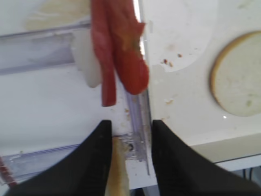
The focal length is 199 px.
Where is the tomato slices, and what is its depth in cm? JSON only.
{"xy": [120, 49], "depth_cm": 14.8}
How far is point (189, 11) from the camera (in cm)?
18.3
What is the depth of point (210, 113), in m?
0.241
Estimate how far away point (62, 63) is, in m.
0.191
